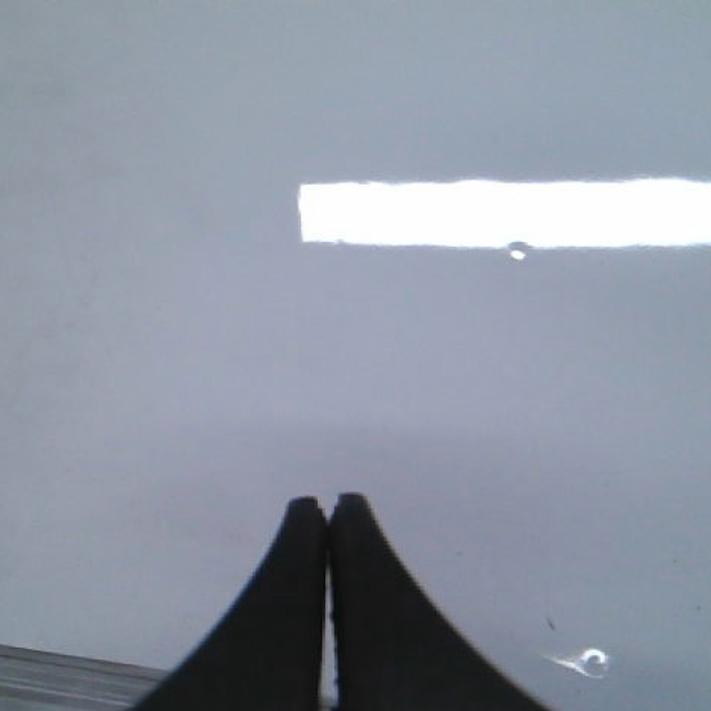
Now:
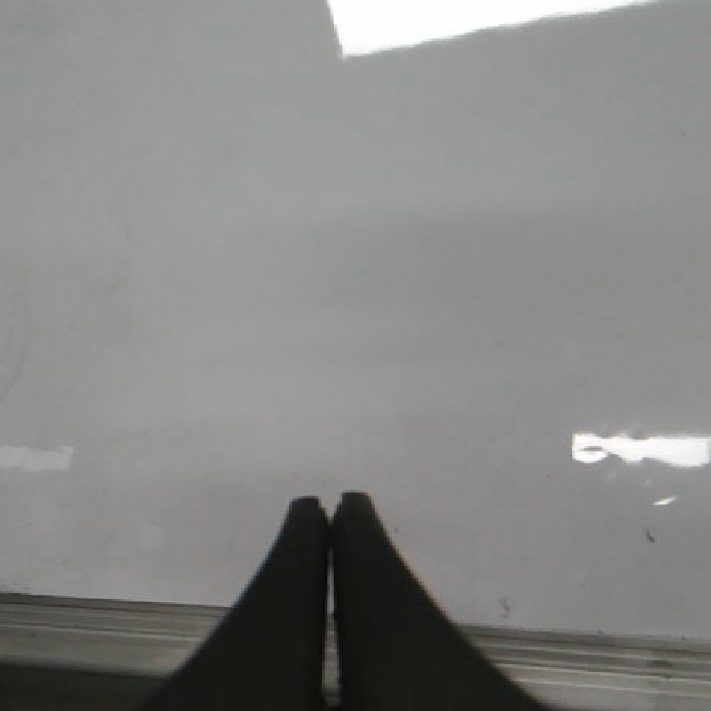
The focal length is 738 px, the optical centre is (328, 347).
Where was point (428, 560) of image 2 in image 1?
hidden
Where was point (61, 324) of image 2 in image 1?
[8, 353]
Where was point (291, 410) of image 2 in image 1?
[221, 463]
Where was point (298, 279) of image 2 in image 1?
[251, 340]
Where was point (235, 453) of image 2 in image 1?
[156, 499]
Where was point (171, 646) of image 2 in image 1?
[42, 700]
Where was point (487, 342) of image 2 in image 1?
[419, 420]
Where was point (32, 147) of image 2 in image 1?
[23, 191]
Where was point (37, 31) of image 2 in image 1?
[53, 98]
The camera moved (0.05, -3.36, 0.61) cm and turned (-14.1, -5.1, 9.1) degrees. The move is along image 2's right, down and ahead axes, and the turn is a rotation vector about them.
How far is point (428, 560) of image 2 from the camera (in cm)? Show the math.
In image 1: hidden, so can't triangulate
Estimated depth ≈ 19.3 cm
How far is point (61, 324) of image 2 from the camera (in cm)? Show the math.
In image 1: (8, 353)
Lens distortion: small
Corrected for the turn = (8, 353) rotated by (14.1, 5.1, -9.1) degrees = (68, 217)
Disparity in y = 217 − 324 = -107 px
Pixels from centre = 217 − 347 = -130 px
Depth = (focal length × move down − pixels from centre × move ahead) / disparity = (738 × (-3.36) − (-130) × 0.61) / (-107) = (-2479.68 − (-79.3)) / (-107) = -2400.38 / (-107) = 22.4 cm
